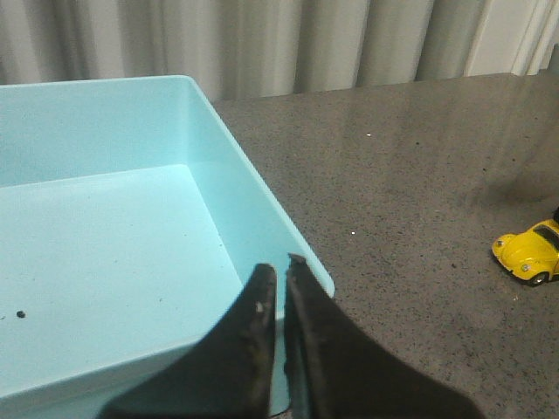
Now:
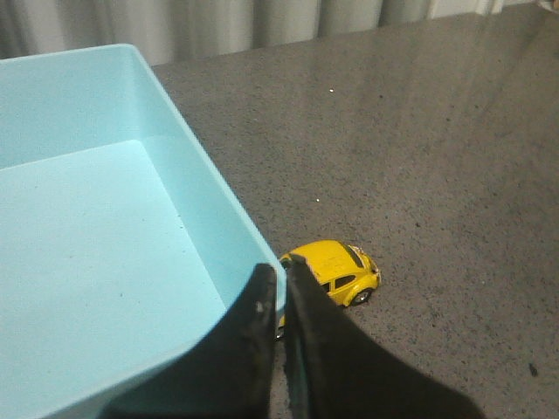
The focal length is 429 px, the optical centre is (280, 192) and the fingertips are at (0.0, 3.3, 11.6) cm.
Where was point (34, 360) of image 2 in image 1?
[76, 350]
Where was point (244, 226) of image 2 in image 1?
[293, 241]
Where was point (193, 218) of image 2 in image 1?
[233, 237]
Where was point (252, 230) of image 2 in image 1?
[302, 245]
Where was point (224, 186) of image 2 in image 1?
[275, 201]
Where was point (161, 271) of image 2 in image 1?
[199, 283]
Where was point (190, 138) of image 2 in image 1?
[242, 158]
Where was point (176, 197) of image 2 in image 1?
[218, 218]
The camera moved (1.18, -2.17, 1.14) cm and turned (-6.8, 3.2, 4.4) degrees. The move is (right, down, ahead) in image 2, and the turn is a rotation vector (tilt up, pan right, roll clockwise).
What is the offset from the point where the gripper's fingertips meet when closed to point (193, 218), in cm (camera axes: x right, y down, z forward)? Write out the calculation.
Same point in image 1: (233, 237)
Lens distortion: small
With the camera's turn undone = (233, 237) rotated by (6.8, -3.2, -4.4) degrees = (211, 190)
Parallax in y = 190 - 218 = -28 px
Pixels from centre = 190 - 192 = -2 px
Depth = (focal length * move down - pixels from centre * move ahead) / parallax = (429 * (-2.17) - (-2) * 1.14) / (-28) = (-930.93 - (-2.28)) / (-28) = -928.65 / (-28) = 33.2 cm
Right of the camera = (x - centre x) * depth / focal length = (193 - 280) * 33.2 / 429 = -6.7 cm
Down from the camera = (y - centre y) * depth / focal length = (218 - 192) * 33.2 / 429 = 2.0 cm
Offset = (right, down, depth) - fingertips = (-6.7, 2.0, 33.2) - (0.0, 3.3, 11.6) = (-6.7, -1.3, 21.6) cm
Is that point where the fingertips would close? no
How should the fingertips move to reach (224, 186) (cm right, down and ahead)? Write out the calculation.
Same point in image 1: (275, 201)
Lens distortion: small
With the camera's turn undone = (275, 201) rotated by (6.8, -3.2, -4.4) degrees = (250, 151)
Parallax in y = 151 - 186 = -35 px
Pixels from centre = 151 - 192 = -41 px
Depth = (focal length * move down - pixels from centre * move ahead) / parallax = (429 * (-2.17) - (-41) * 1.14) / (-35) = (-930.93 - (-46.74)) / (-35) = -884.19 / (-35) = 25.3 cm
Right of the camera = (x - centre x) * depth / focal length = (224 - 280) * 25.3 / 429 = -3.3 cm
Down from the camera = (y - centre y) * depth / focal length = (186 - 192) * 25.3 / 429 = -0.4 cm
Offset = (right, down, depth) - fingertips = (-3.3, -0.4, 25.3) - (0.0, 3.3, 11.6) = (-3.3, -3.7, 13.7) cm
Is that point where the fingertips would close? no
